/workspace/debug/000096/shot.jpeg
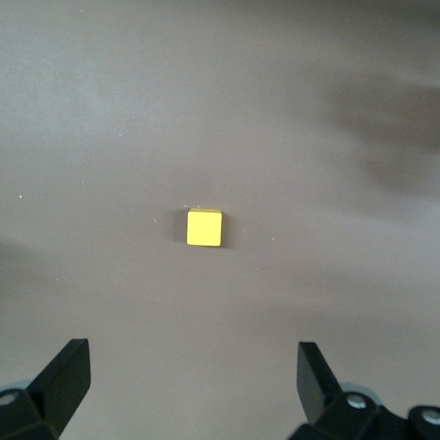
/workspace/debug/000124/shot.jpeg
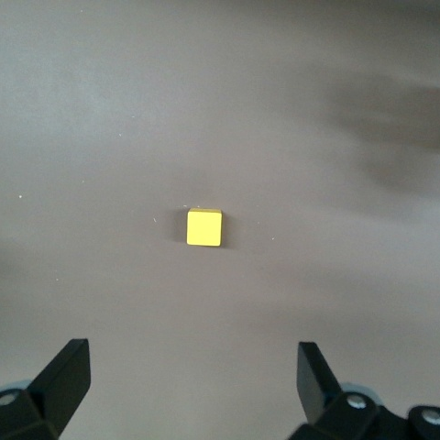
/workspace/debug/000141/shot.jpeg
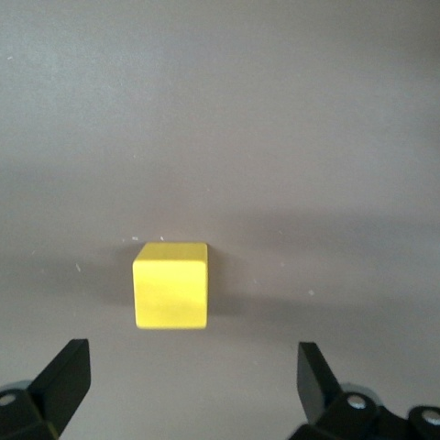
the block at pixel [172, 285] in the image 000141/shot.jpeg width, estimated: 5cm.
